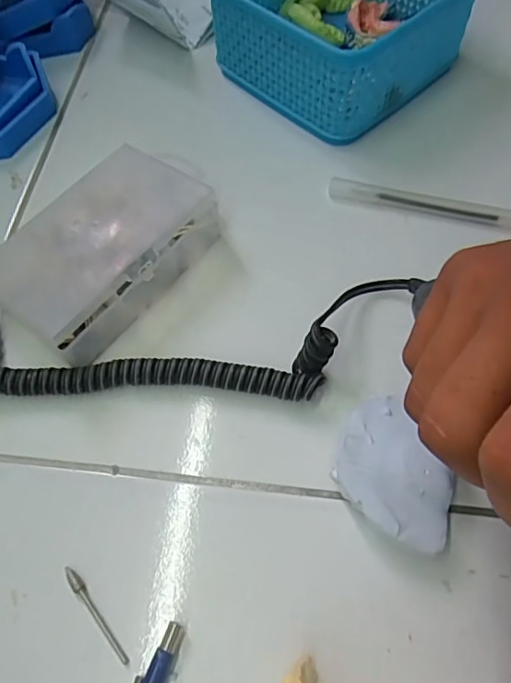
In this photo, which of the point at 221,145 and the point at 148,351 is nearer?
the point at 148,351

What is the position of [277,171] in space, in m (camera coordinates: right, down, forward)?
(0.014, -0.108, 0.335)

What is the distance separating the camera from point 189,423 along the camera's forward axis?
0.836ft

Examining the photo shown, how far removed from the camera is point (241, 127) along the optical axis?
1.172 feet

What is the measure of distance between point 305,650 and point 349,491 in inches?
2.52

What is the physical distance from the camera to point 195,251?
29.9 centimetres

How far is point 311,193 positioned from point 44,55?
0.236 metres

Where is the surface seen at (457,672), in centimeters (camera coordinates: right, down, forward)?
(7.8, 12.8, 20.4)

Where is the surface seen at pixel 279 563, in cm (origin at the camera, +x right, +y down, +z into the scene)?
(1.0, 9.5, 22.5)

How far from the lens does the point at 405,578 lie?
8.70 inches

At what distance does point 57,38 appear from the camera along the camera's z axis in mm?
382

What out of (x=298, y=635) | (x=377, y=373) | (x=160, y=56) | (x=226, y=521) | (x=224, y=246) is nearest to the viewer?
(x=298, y=635)

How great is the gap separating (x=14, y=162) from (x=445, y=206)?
0.889ft

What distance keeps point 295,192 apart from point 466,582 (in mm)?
228

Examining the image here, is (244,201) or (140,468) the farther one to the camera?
(244,201)

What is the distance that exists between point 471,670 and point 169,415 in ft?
0.538

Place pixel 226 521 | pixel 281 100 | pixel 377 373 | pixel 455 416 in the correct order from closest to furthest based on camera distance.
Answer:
pixel 455 416 < pixel 226 521 < pixel 377 373 < pixel 281 100

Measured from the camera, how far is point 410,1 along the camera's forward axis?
1.215 feet

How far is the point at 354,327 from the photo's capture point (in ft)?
0.906

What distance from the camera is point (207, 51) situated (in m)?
0.382

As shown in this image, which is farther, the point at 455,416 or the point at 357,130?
the point at 357,130

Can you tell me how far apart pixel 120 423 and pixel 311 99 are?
0.223 m

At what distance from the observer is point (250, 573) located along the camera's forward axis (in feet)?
0.735
